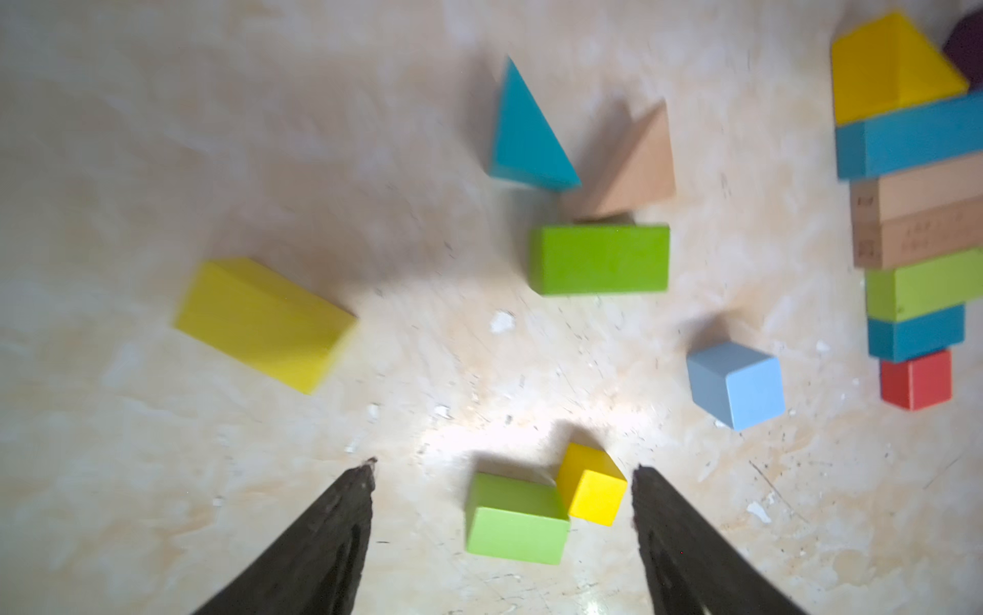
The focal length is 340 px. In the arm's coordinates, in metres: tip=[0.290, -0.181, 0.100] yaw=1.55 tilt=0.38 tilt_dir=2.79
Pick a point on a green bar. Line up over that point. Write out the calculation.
Green bar: pixel (589, 259)
Spot straight below the gripper: (473, 376)
Gap right in the picture ≈ 0.050 m
Gap up in the picture ≈ 0.058 m
Picture right, in the arm's axes = (cos(yaw), sin(yaw)) = (cos(1.55), sin(1.55)) = (0.021, 1.000)
Picture up, in the arm's axes = (-sin(yaw), cos(yaw)) = (-1.000, 0.021)
Move = gap right × picture right + gap up × picture up = 0.050 × (0.021, 1.000) + 0.058 × (-1.000, 0.021) = (-0.057, 0.051) m
New position = tip + move = (0.290, -0.181) + (-0.057, 0.051) = (0.233, -0.130) m
Length of the move = √((-0.057)² + 0.051²) = 0.076 m
Lined up before moving (within 0.02 m)? 0.076 ≥ 0.02, so no
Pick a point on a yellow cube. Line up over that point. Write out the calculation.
Yellow cube: pixel (592, 485)
Spot straight below the gripper: (473, 376)
Gap right in the picture ≈ 0.058 m
Gap up in the picture ≈ -0.048 m
Picture right, in the arm's axes = (cos(yaw), sin(yaw)) = (cos(1.55), sin(1.55)) = (0.021, 1.000)
Picture up, in the arm's axes = (-sin(yaw), cos(yaw)) = (-1.000, 0.021)
Move = gap right × picture right + gap up × picture up = 0.058 × (0.021, 1.000) + (-0.048) × (-1.000, 0.021) = (0.049, 0.057) m
New position = tip + move = (0.290, -0.181) + (0.049, 0.057) = (0.339, -0.124) m
Length of the move = √(0.049² + 0.057²) = 0.075 m
Lined up before moving (within 0.02 m)? 0.075 ≥ 0.02, so no
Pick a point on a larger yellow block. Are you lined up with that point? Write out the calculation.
Larger yellow block: pixel (247, 312)
Spot straight below the gripper: (473, 376)
Gap right in the picture ≈ -0.093 m
Gap up in the picture ≈ 0.039 m
Picture right, in the arm's axes = (cos(yaw), sin(yaw)) = (cos(1.55), sin(1.55)) = (0.021, 1.000)
Picture up, in the arm's axes = (-sin(yaw), cos(yaw)) = (-1.000, 0.021)
Move = gap right × picture right + gap up × picture up = -0.093 × (0.021, 1.000) + 0.039 × (-1.000, 0.021) = (-0.041, -0.092) m
New position = tip + move = (0.290, -0.181) + (-0.041, -0.092) = (0.249, -0.273) m
Length of the move = √((-0.041)² + (-0.092)²) = 0.101 m
Lined up (within 0.02 m)? 0.101 ≥ 0.02, so no
